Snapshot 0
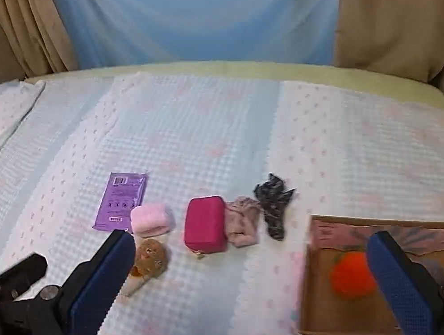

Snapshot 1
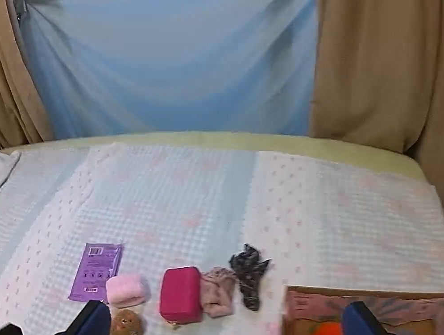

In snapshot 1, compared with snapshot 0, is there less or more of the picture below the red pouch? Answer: less
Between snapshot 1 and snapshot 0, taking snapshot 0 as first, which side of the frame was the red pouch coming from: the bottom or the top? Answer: the top
